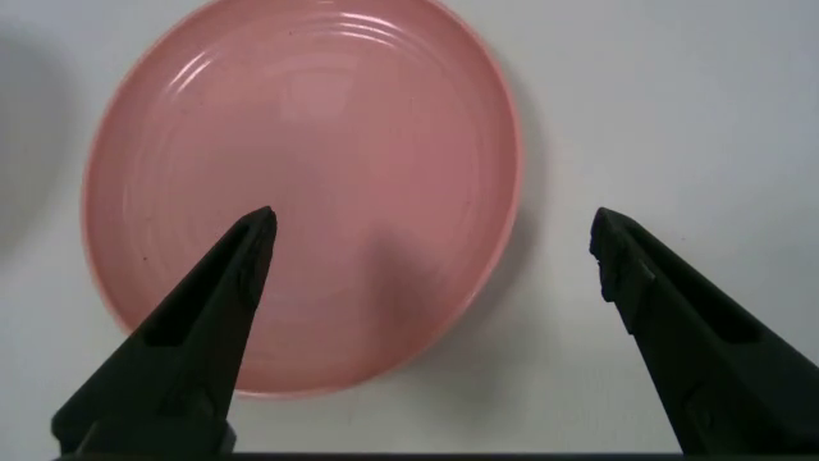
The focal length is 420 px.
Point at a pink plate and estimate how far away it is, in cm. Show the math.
Pixel: (307, 178)
Edges: (83, 197), (517, 197)
Apparent size = 517 - 83 = 434 px
Physical size ~ 17.6 cm
Distance from the camera = focal length * physical size / apparent size = 420 * 17.6 / 434 = 17.0 cm
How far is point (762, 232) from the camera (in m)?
0.15
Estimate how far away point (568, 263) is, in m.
0.16
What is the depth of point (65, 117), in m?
0.21
